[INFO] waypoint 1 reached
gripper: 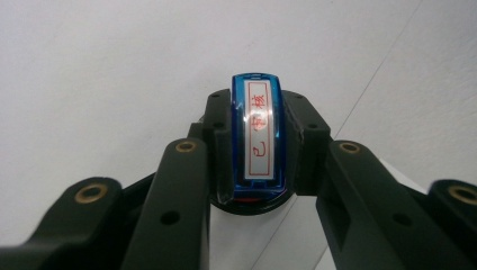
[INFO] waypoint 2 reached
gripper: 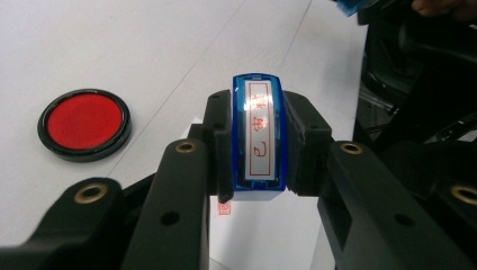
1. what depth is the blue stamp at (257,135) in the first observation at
The camera's distance to the blue stamp at (257,135) in the first observation comes out to 10.1 centimeters.
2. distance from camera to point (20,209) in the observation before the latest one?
The camera is separated from point (20,209) in the observation before the latest one by 13.3 centimeters.
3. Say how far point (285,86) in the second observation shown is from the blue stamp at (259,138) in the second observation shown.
In the real scene, point (285,86) in the second observation shown and the blue stamp at (259,138) in the second observation shown are separated by 21.2 centimeters, point to point.
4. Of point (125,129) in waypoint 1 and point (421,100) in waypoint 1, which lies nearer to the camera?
Comparing point (125,129) in waypoint 1 with point (421,100) in waypoint 1, the nearer to the camera is point (125,129) in waypoint 1.
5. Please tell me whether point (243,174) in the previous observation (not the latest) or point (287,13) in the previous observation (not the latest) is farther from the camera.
When point (243,174) in the previous observation (not the latest) and point (287,13) in the previous observation (not the latest) are compared by camera distance, the farther is point (287,13) in the previous observation (not the latest).
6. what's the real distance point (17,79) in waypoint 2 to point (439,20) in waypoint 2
Point (439,20) in waypoint 2 lies at a distance from point (17,79) in waypoint 2 of about 45.3 centimeters.
